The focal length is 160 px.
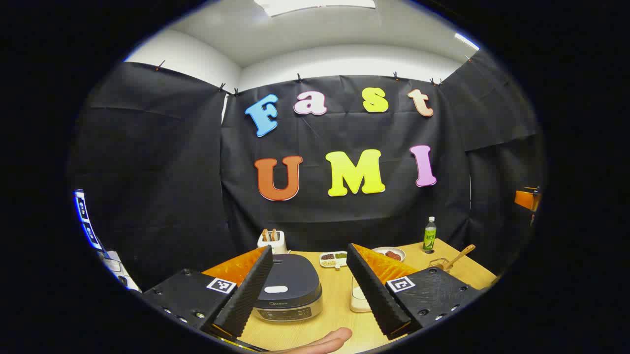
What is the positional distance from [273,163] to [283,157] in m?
0.07

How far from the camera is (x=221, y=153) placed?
0.94 m

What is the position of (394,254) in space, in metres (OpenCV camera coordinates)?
(0.389, 0.412, 0.597)

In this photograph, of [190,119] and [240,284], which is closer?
[240,284]

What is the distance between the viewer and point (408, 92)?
839 mm

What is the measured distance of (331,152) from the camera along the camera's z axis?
899mm

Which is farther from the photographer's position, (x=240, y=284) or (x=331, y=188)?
(x=331, y=188)

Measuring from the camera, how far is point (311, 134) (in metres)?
0.92

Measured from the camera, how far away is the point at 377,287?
0.213 ft

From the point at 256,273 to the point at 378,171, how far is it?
87.3 cm

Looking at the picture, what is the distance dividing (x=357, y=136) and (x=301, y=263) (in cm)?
81.1

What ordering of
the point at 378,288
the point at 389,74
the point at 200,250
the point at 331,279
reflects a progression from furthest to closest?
the point at 389,74 → the point at 200,250 → the point at 331,279 → the point at 378,288

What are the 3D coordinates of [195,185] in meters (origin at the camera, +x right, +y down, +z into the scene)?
(-0.712, 0.046, 0.746)

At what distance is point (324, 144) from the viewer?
35.78 inches

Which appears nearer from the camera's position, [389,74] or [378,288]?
[378,288]

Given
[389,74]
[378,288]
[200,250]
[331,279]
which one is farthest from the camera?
[389,74]

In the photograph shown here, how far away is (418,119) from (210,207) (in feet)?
4.93

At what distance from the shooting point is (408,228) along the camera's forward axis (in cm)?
79.5

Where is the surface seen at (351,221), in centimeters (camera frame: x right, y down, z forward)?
(21.6, 27.2, 84.7)

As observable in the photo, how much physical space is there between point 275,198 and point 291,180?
0.16 metres

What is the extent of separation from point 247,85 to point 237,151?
2.849 ft

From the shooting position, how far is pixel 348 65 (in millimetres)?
973

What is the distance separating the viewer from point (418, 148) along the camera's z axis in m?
0.80
